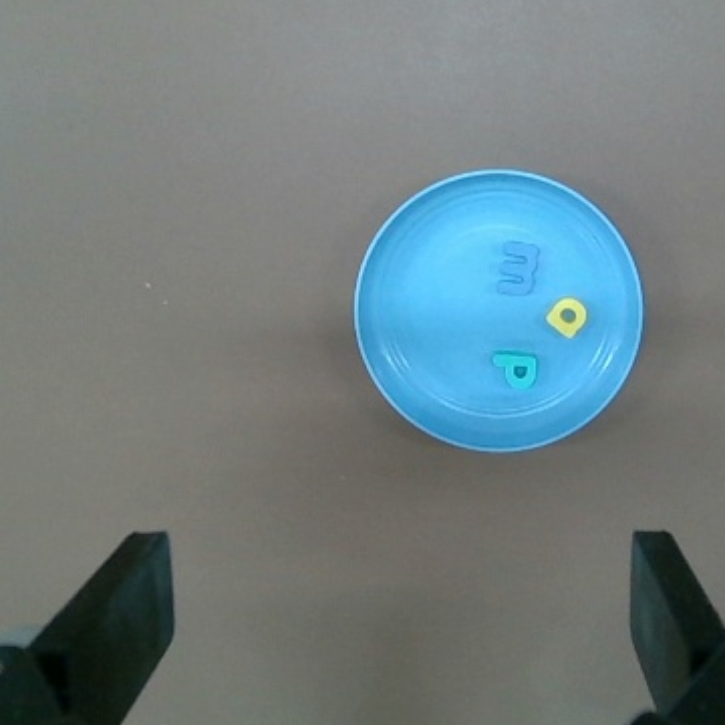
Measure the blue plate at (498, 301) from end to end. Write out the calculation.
Physical size ~ 19.6 cm
Opposite edges: (355, 311), (641, 311)
Apparent size = 641 - 355 = 286 px
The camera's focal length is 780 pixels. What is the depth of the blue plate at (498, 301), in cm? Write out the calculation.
Distance = focal length * physical size / apparent size = 780 * 19.6 / 286 = 53.5 cm
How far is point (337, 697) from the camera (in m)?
0.611
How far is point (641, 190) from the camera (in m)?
0.544
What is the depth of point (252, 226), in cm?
56.3
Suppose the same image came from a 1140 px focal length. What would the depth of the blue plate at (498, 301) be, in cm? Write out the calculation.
Distance = focal length * physical size / apparent size = 1140 * 19.6 / 286 = 78.1 cm
